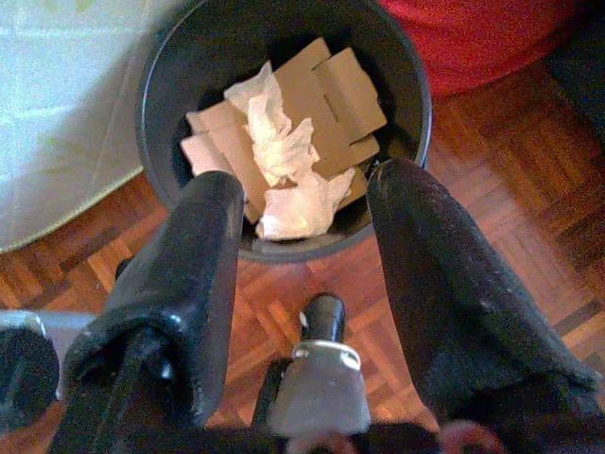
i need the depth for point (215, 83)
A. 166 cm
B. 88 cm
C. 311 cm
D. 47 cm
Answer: D
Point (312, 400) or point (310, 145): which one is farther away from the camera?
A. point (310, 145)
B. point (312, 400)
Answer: A
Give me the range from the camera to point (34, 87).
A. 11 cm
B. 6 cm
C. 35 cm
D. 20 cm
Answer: C
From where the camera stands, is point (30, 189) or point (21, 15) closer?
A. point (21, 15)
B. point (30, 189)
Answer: A
